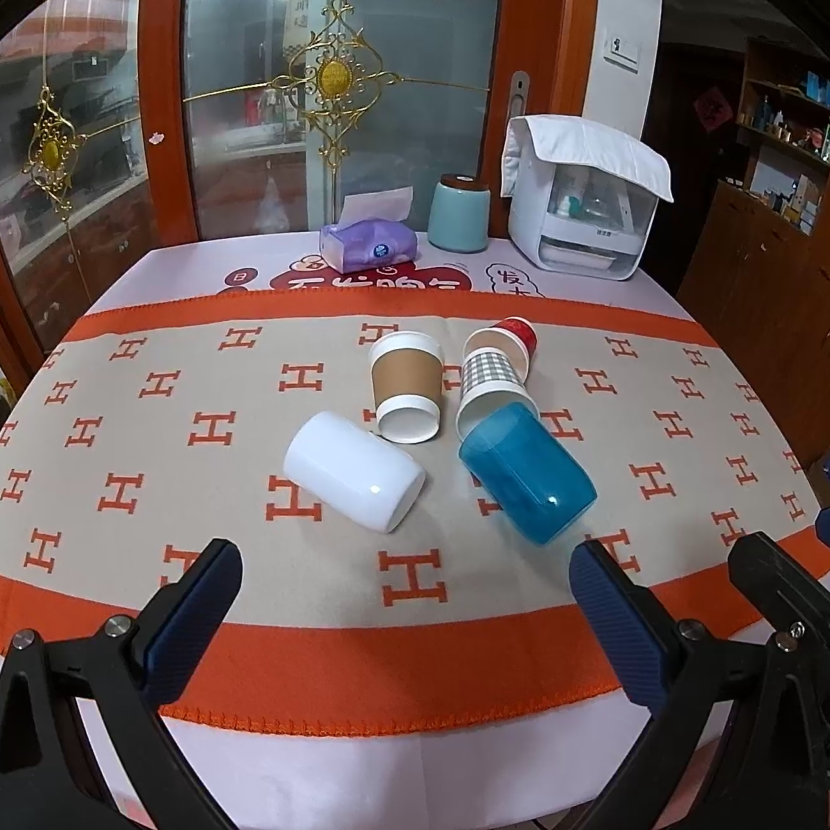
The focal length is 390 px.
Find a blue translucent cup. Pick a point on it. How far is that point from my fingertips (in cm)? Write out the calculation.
Where the fingertips would meet: at (400, 535), depth ≈ 13.1 cm
Blue translucent cup: at (518, 462), depth ≈ 28.5 cm
Forward = object depth - fingertip depth = 28.5 - 13.1 = 15.4 cm
Right of the fingertips ≈ 8.8 cm
Down from the fingertips ≈ -1.3 cm
Straight-line distance = √(forward² + right² + down²) = √(15.4² + 8.8² + (-1.3)²) = 17.8 cm
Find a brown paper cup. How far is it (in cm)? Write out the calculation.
Position in the image: (404, 358)
Opposite edges: (406, 331), (406, 443)
Span in the image = 443 - 331 = 112 px
Actual span ≈ 10.2 cm
Distance from the camera = focal length × actual span / span in the image = 390 × 10.2 / 112 = 35.5 cm
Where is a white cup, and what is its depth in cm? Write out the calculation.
Position in the image: (355, 471)
Opposite edges: (331, 507), (374, 435)
Span in the image = √((374 - 331)² + (507 - 435)²) = 84 px
Actual span ≈ 6.1 cm
Distance from the camera = focal length × actual span / span in the image = 390 × 6.1 / 84 = 28.3 cm
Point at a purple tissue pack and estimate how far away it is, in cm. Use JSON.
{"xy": [369, 243], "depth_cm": 56.0}
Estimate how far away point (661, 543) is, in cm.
29.5
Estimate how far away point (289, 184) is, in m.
0.66
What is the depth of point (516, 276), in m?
0.62
